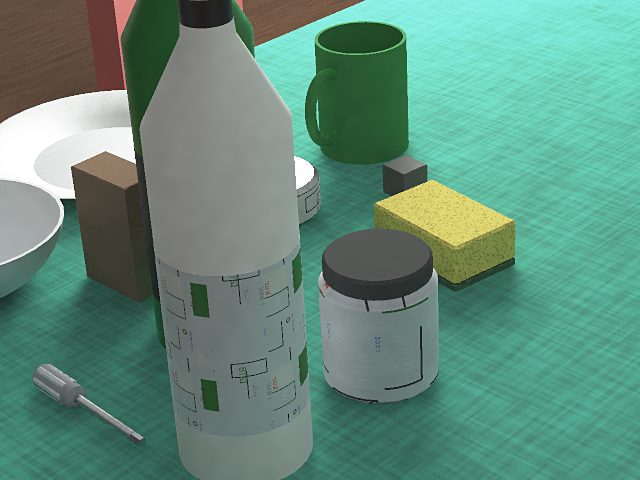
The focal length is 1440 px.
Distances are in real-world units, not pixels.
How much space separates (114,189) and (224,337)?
256 mm

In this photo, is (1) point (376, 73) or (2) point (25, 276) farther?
(1) point (376, 73)

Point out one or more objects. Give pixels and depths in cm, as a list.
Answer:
- cube (403, 175): 121.7 cm
- mug (359, 93): 126.4 cm

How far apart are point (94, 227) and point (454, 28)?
61.1cm

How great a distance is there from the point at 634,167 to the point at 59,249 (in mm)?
502

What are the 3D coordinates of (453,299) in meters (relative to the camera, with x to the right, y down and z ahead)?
(0.101, 0.045, 1.090)

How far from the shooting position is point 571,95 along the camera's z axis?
140.7 centimetres

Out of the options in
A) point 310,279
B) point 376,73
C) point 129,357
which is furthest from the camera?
point 376,73

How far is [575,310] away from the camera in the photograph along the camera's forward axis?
106.8 centimetres

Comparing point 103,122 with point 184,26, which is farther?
point 103,122

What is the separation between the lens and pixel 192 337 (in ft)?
2.817

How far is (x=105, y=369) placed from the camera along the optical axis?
3.381ft

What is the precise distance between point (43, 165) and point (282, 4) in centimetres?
238.3

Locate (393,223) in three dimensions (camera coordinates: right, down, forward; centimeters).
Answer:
(5.8, -1.3, 113.3)

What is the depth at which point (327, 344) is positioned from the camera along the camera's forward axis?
3.190 feet

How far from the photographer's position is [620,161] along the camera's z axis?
1277 mm

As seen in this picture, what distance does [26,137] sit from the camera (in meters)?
1.358

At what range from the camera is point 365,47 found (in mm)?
1326
